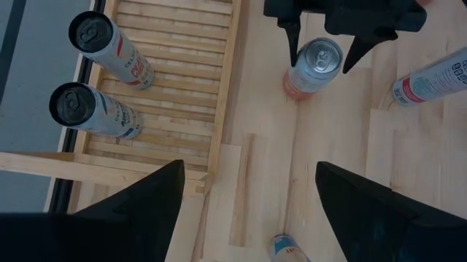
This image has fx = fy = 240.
**What move do the gripper fingers need, in their own frame, to reach the silver-topped can at pixel (315,70) (millimeters)? Use signs: + is left and up and forward.**
[-101, +26, +241]

**What's the remaining forward stroke to the Red Bull can at pixel (438,80) (millimeters)?**
258

**Compute the x-y correction (gripper frame, no approach) needed to point the gripper at the Red Bull can at pixel (438,80). (in millimeters) Count left and up as positive.**
[-292, +11]

